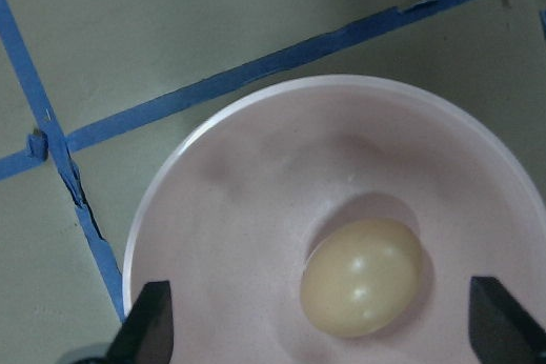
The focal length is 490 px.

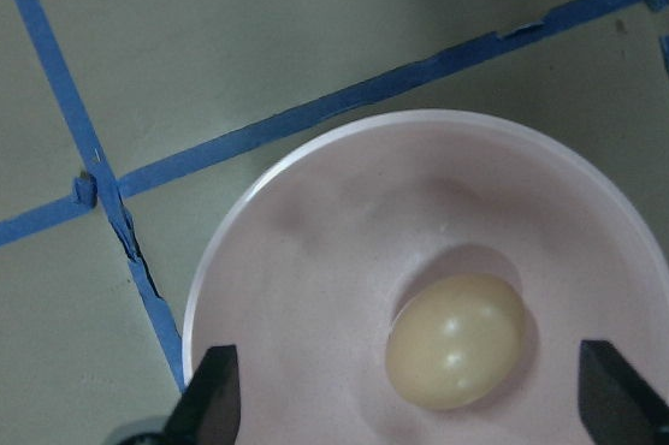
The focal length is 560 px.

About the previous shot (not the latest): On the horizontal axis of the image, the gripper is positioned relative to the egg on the left.
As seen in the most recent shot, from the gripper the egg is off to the right.
